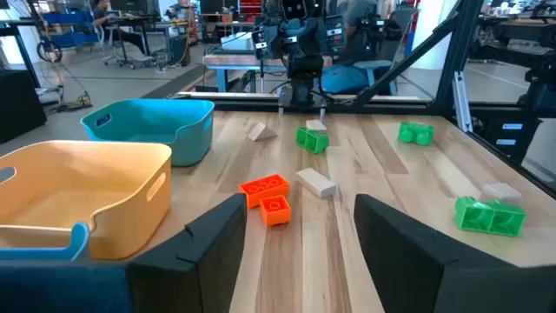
- Would the gripper fingertips be able to reach the green block at (491, 216) by moving at most 70 cm in a straight line? Answer in JSON.
- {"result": true}
- Is the end effector's horizontal position to the right of the small red-orange block at (274, 207)? Answer in JSON.
- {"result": true}
